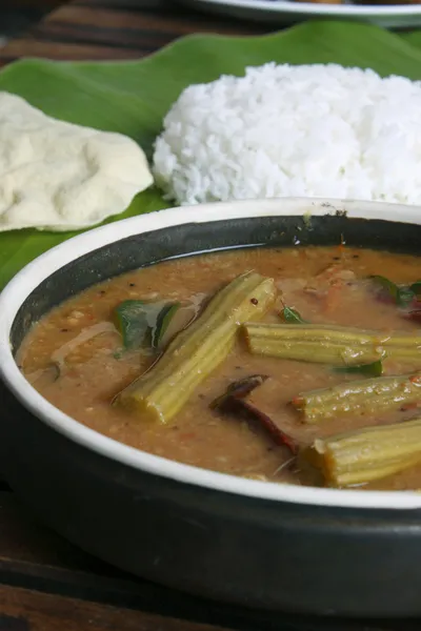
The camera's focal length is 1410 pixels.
1. Find the distance between the spot at (87, 378) and the camera. Use a full sentence.
Seen from the camera, the spot at (87, 378) lies at a depth of 0.47 meters.
2. distance the curry leaf @ (363, 368) and the spice floating in broth @ (251, 410)
Use a full sentence.
As the crow flies, the curry leaf @ (363, 368) to the spice floating in broth @ (251, 410) is 0.05 meters.
3. How far does the camera sit from the spot at (162, 322)? Tell me briefly.
The spot at (162, 322) is at a depth of 0.51 meters.
4. I want to know how far the green drumstick segment @ (199, 348) is from the camera. Use a full sentence.
The green drumstick segment @ (199, 348) is at a depth of 0.48 meters.
5. The spot at (152, 245) or the spice floating in broth @ (251, 410): which one is farther away from the camera? Use a full sentence.
Of the spot at (152, 245) and the spice floating in broth @ (251, 410), the camera is farther from the spot at (152, 245).
6. what depth is the curry leaf @ (363, 368) at
Tell me briefly.
The curry leaf @ (363, 368) sits 0.48 meters from the camera.
7. camera to the spot at (181, 232) distance pls
Use a full sentence.
In this image, the depth of the spot at (181, 232) is roughly 0.55 meters.
8. What's the 3D distance the green drumstick segment @ (199, 348) to the spot at (152, 245)? Use a full sentence.
The distance of the green drumstick segment @ (199, 348) from the spot at (152, 245) is about 0.08 meters.
